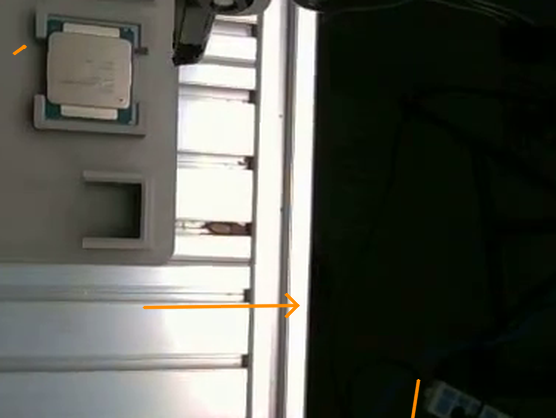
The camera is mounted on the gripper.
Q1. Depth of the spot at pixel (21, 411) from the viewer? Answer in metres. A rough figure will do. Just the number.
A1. 0.31

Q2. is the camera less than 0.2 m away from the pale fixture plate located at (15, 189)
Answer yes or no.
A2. no

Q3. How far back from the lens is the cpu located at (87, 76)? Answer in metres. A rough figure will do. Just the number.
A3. 0.32

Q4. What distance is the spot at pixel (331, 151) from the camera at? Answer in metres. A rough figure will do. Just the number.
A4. 1.18

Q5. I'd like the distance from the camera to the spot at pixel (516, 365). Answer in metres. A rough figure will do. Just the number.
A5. 1.26

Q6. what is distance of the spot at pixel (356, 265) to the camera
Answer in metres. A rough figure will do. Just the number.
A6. 1.18

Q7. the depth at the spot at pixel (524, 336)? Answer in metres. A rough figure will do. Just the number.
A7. 1.27

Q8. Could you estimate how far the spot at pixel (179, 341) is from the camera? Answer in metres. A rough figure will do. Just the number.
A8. 0.34

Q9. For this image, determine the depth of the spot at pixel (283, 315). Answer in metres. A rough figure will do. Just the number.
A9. 0.35

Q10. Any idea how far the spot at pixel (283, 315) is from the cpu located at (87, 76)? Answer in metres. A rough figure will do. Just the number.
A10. 0.17

